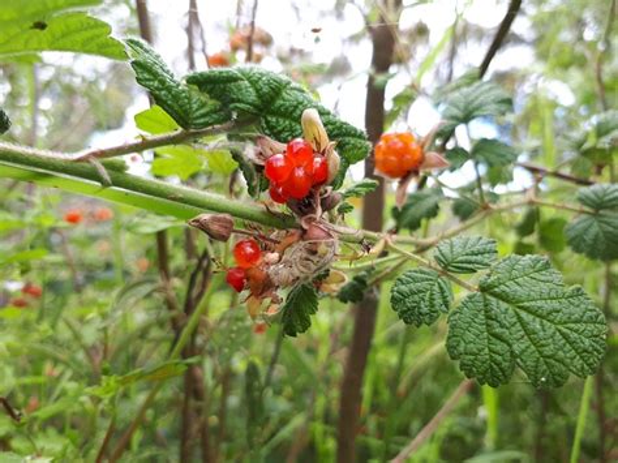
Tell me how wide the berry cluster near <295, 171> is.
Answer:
1.3 cm
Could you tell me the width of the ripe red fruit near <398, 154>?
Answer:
1.3 cm
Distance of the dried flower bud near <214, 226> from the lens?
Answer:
21.2 cm
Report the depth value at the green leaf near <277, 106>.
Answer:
22.3 cm
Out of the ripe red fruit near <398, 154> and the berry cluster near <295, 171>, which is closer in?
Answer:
the berry cluster
